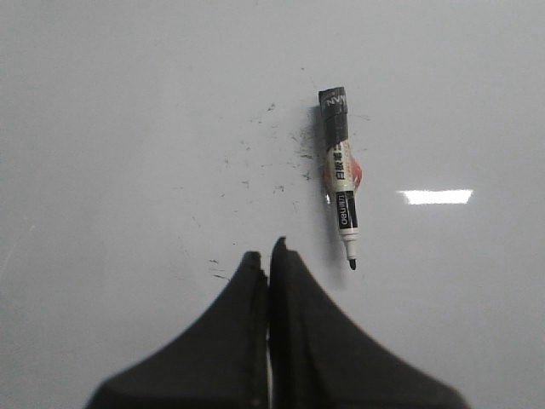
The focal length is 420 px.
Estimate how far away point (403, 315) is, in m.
0.335
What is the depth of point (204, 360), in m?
0.067
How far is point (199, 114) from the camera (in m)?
0.373
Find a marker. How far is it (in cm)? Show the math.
Pixel: (343, 170)
Endpoints: (325, 90), (356, 239)
Apparent size = √((356 - 325)² + (239 - 90)²) = 152 px
Real size ≈ 11.7 cm
Distance from the camera = focal length · real size / apparent size = 420 · 11.7 / 152 = 32.3 cm
